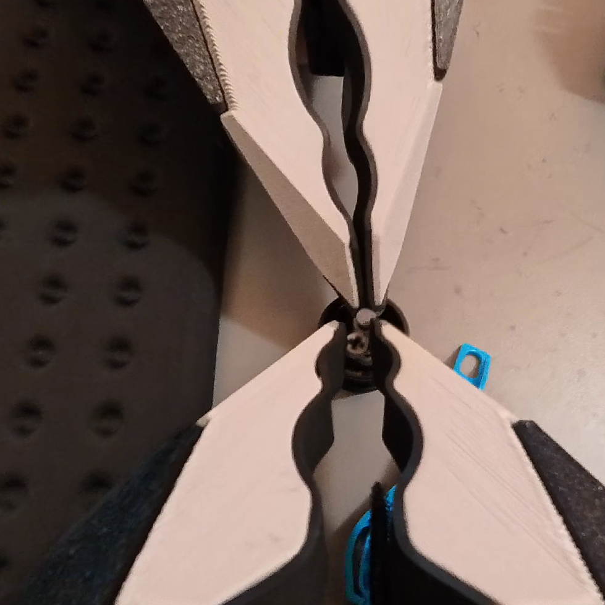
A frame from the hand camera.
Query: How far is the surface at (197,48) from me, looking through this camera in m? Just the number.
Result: 0.138
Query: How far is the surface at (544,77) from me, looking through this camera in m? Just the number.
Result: 0.237
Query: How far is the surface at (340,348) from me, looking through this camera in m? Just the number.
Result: 0.126
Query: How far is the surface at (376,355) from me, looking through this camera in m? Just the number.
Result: 0.124
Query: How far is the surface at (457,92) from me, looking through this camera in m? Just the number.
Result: 0.235
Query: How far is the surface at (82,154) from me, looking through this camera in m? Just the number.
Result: 0.201
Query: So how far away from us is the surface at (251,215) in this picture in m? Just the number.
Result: 0.211
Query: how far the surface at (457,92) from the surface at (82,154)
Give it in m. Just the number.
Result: 0.158
